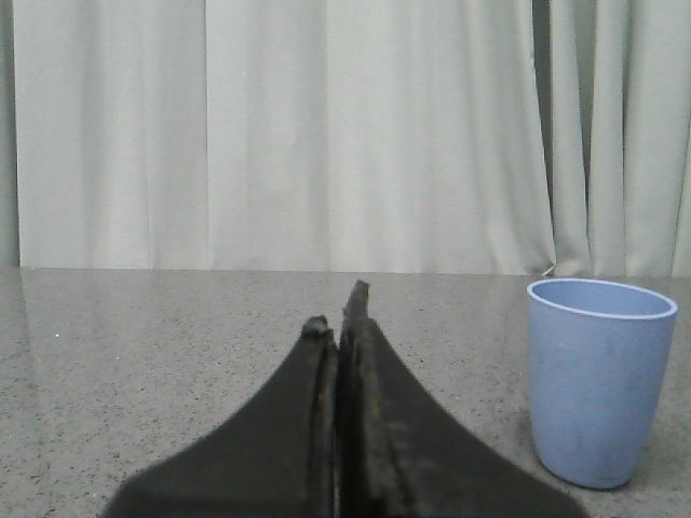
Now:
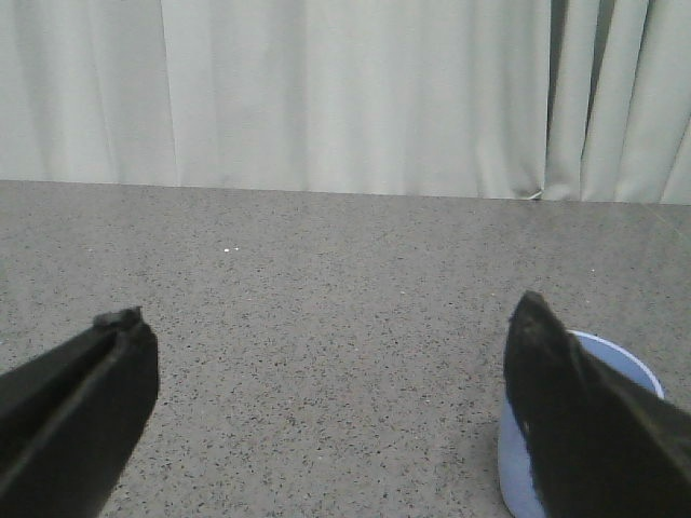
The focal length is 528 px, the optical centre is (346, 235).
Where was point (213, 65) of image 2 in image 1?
[248, 157]
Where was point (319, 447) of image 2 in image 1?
hidden
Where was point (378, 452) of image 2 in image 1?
hidden
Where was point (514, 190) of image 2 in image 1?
[527, 267]
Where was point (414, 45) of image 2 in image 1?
[422, 136]
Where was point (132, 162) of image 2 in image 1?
[168, 248]
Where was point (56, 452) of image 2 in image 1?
on the gripper
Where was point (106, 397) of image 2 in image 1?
on the gripper
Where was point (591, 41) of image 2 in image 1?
[577, 127]
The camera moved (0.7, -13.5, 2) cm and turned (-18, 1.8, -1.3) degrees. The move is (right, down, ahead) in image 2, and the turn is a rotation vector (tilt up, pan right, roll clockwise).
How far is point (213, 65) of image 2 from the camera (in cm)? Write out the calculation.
Same point in image 1: (248, 157)
Lens distortion: small
Without the rotation = (248, 157) rotated by (18, -1.8, 1.3) degrees = (223, -31)
Shift in y = -31 - 65 = -96 px
Pixels from centre = -31 - 235 = -266 px
Depth = (focal length · move down - pixels from centre · move ahead) / shift = (528 · (-13.5) - (-266) · 2) / (-96) = (-7128 - (-532)) / (-96) = -6596 / (-96) = 68.7 cm
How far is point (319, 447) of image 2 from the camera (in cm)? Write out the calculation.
Same point in image 1: hidden, so can't triangulate
Depth ≈ 37.0 cm
